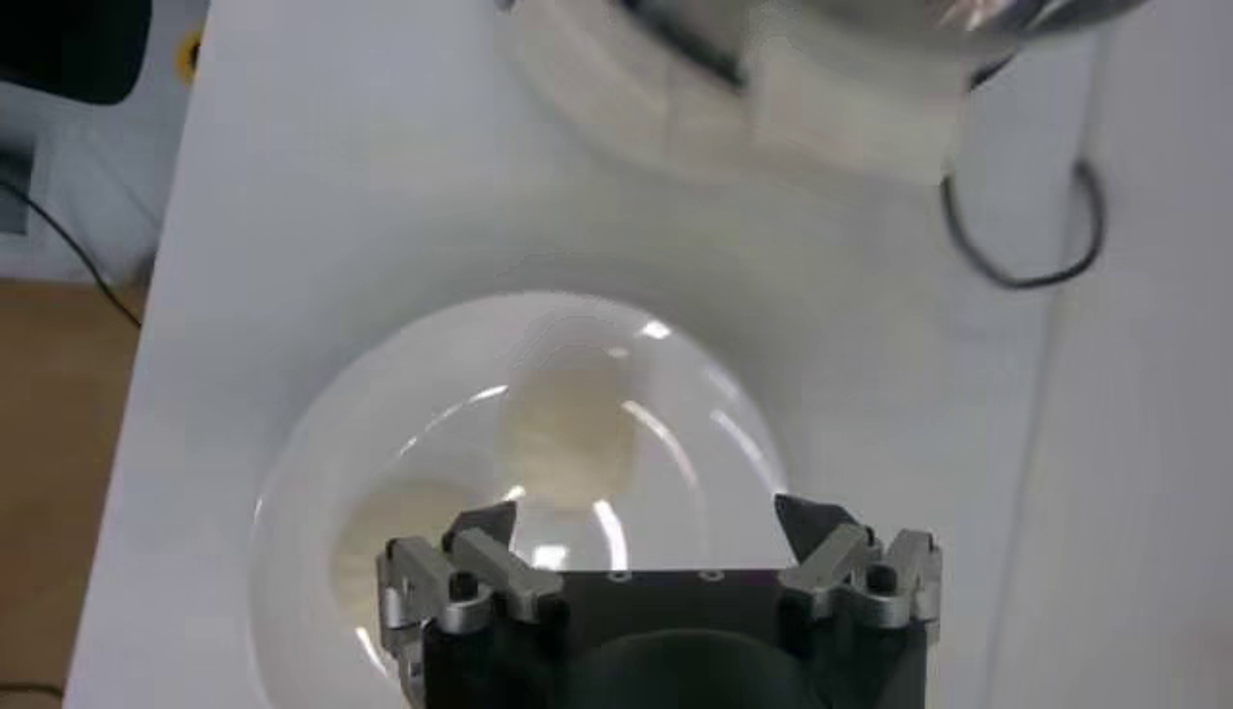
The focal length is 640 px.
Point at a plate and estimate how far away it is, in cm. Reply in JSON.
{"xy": [542, 399], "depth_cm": 37.7}
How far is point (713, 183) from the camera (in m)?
0.41
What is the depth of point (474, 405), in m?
0.37
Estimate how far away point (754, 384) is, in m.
0.43
